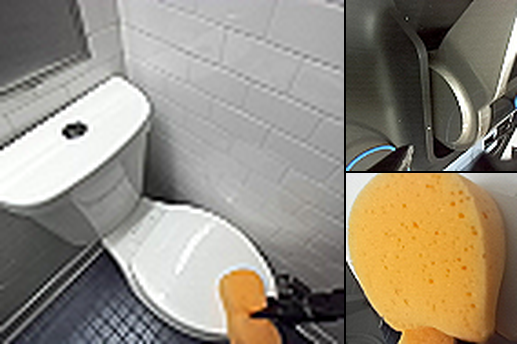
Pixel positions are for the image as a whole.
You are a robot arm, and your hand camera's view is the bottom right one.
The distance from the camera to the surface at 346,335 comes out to 91.1 centimetres.
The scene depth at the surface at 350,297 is 96.9 centimetres.
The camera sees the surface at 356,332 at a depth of 94.0 centimetres.
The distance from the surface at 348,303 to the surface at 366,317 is 15.4 centimetres.
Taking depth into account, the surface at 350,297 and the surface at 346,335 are 20.8 centimetres apart.
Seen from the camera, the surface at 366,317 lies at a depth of 102.2 centimetres.
